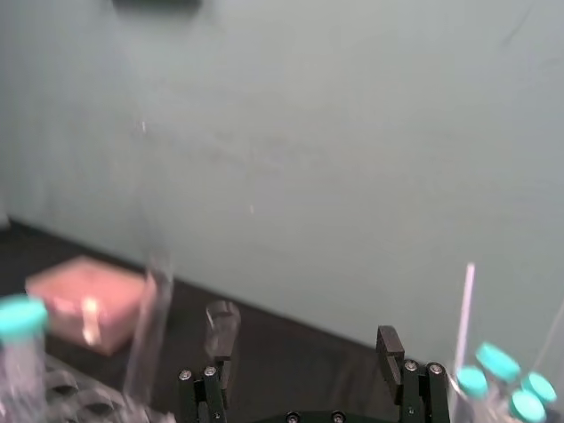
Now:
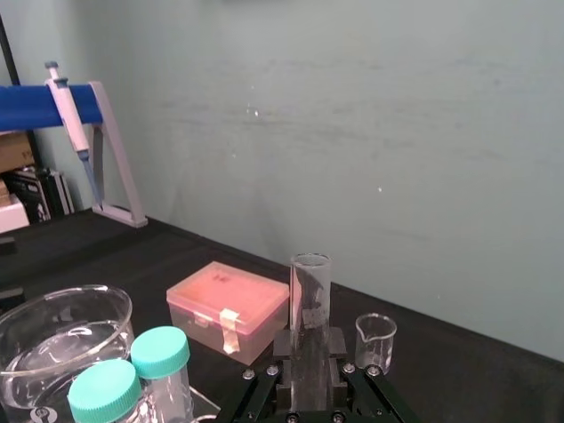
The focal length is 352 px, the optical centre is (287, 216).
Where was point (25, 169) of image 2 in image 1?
out of view
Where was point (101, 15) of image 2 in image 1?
out of view
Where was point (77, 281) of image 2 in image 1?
out of view
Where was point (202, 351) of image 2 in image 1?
[60, 343]
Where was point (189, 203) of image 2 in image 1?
[62, 208]
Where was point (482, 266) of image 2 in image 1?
[329, 276]
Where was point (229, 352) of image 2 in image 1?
[89, 344]
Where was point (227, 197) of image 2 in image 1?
[105, 205]
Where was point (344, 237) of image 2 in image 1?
[219, 249]
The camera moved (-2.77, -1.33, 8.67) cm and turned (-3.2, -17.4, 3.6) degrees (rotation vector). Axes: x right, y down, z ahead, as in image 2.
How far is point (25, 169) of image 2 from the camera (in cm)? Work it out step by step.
In image 1: out of view, so can't triangulate
Depth by eye ≈ 152.7 cm
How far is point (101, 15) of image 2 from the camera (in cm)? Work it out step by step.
In image 1: out of view, so can't triangulate
Depth by eye ≈ 106.8 cm
